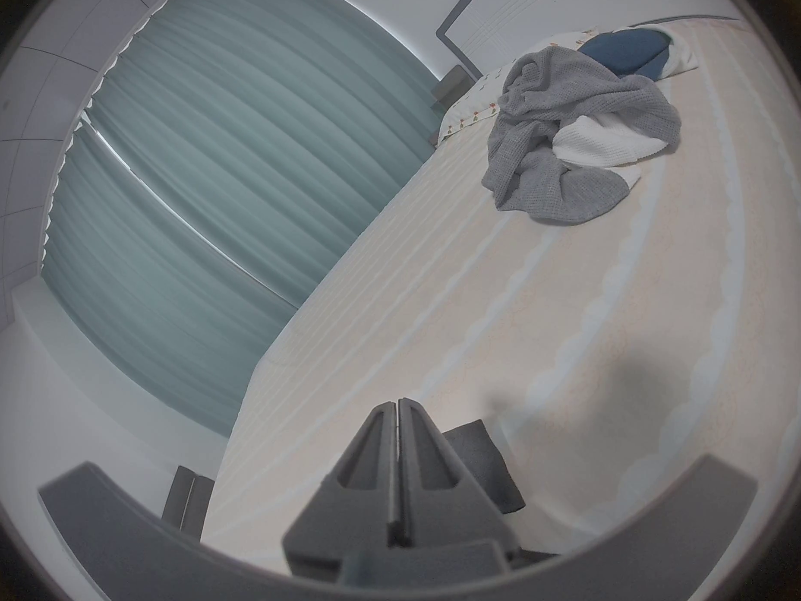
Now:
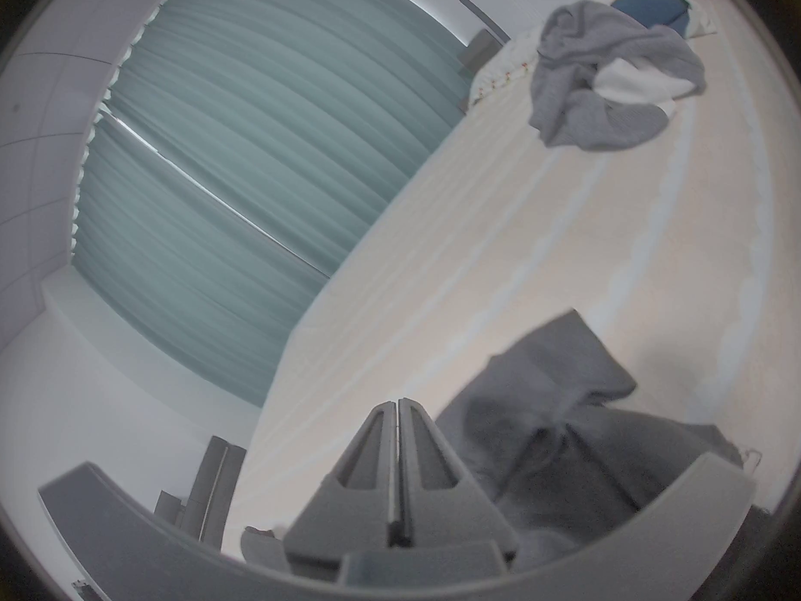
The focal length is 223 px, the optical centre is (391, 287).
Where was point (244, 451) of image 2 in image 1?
[211, 482]
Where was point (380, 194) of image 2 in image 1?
[350, 228]
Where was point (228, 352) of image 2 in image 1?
[195, 380]
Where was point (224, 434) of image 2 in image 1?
[191, 465]
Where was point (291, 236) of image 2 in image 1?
[261, 266]
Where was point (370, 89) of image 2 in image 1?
[345, 122]
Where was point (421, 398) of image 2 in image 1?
hidden
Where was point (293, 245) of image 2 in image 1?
[262, 275]
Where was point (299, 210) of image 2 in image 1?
[269, 240]
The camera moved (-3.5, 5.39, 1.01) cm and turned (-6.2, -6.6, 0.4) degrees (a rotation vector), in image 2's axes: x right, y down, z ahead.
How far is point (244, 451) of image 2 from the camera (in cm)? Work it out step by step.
Same point in image 1: (211, 482)
Lens distortion: too large to triangulate
Depth by eye ≈ 144.7 cm
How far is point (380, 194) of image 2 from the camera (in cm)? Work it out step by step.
Same point in image 1: (350, 228)
Lens distortion: small
Corrected for the turn = (350, 228) rotated by (6.2, 6.6, -0.4) degrees = (375, 203)
Shift in y = 203 - 194 = 9 px, too small to triangulate
Depth by eye ≈ 124.3 cm
